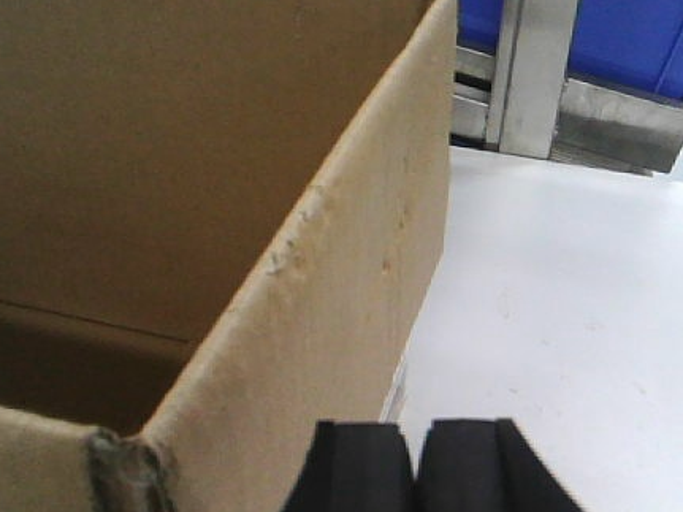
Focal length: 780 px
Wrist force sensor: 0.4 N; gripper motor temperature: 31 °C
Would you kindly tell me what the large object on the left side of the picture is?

It is an open cardboard box.

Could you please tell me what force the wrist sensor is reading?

The wrist force sensor is reading 0.4 N.

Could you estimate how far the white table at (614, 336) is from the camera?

558 mm

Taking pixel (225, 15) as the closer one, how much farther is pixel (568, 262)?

262 mm

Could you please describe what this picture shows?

The picture shows an open brown cardboard box on a white surface, with dark gripper fingers at the bottom edge and a metal frame with blue panels in the background.

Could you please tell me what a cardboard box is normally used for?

A cardboard box is normally used for storing or carrying things.

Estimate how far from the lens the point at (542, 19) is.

689 mm

